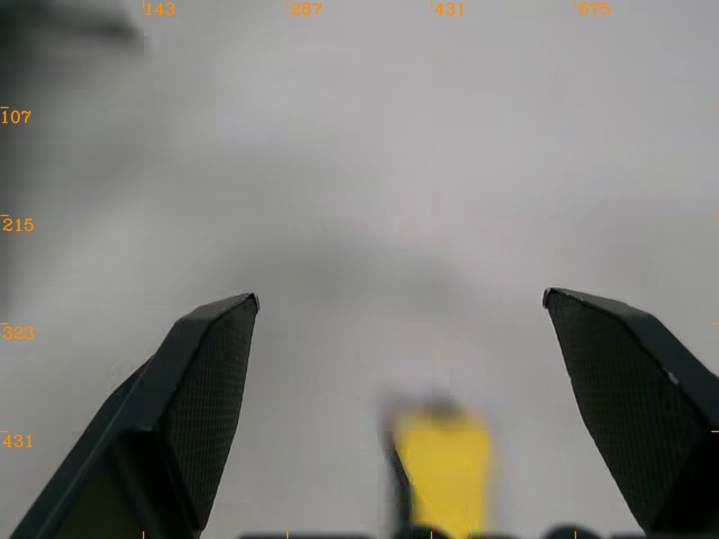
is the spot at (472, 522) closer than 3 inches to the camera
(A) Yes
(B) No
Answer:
(B) No
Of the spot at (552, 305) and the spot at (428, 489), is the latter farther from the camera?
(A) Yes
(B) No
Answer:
(A) Yes
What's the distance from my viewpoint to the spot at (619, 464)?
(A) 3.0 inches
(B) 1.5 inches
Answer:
(A) 3.0 inches
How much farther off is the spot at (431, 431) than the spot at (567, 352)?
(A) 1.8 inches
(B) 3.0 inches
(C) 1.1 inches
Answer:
(B) 3.0 inches
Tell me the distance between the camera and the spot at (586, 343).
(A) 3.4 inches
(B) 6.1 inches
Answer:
(A) 3.4 inches
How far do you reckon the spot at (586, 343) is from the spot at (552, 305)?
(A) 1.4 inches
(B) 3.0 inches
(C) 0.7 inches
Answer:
(C) 0.7 inches
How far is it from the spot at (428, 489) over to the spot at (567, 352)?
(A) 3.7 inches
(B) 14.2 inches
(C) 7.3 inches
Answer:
(A) 3.7 inches
